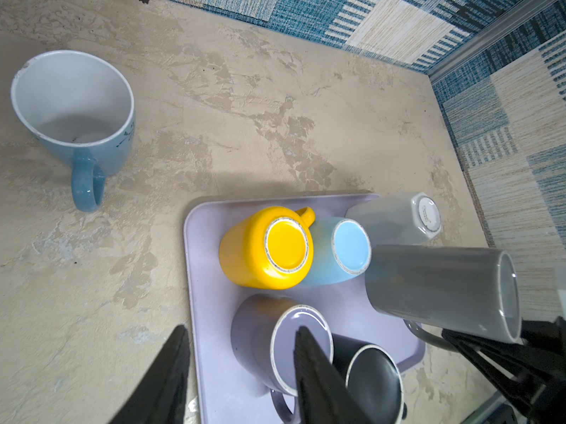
Looking at point x=477, y=319 and point x=174, y=55, the camera sits closer to point x=477, y=319.
Looking at point x=386, y=249 and point x=300, y=395, the camera sits closer to point x=300, y=395.
